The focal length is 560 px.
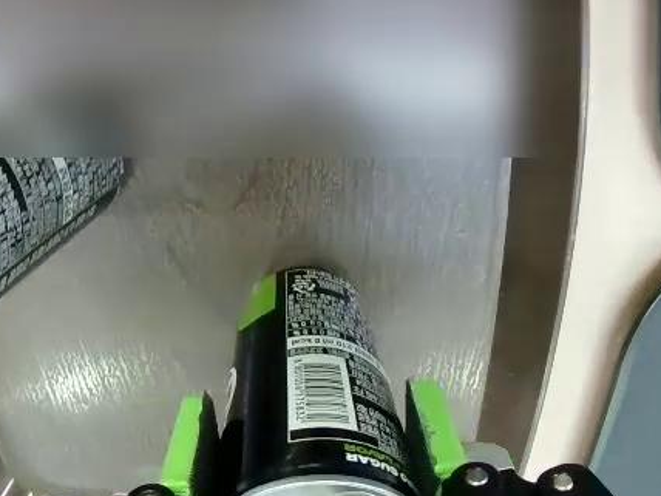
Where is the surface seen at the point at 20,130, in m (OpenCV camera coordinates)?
(-0.120, -0.047, 0.192)

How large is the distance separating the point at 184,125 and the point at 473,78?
108 millimetres

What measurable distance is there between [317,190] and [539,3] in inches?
4.35

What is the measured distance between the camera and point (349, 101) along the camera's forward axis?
19.7 cm

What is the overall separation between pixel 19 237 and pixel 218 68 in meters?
0.102

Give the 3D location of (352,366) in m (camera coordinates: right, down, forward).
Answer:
(0.006, 0.028, 0.131)

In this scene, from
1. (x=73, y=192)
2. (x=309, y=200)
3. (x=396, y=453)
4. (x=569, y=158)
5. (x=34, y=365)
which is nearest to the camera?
(x=396, y=453)

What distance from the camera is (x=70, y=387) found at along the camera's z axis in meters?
0.236

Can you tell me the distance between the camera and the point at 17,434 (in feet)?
0.810

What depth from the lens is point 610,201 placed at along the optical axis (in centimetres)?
22.0

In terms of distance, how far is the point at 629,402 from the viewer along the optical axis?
0.852ft

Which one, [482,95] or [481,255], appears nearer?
[482,95]

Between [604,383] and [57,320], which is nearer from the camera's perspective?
[57,320]

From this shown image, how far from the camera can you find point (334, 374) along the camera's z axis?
0.415 feet

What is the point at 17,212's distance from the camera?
4.48 inches

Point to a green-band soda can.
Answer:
(308, 404)

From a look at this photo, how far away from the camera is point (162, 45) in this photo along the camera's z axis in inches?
7.30
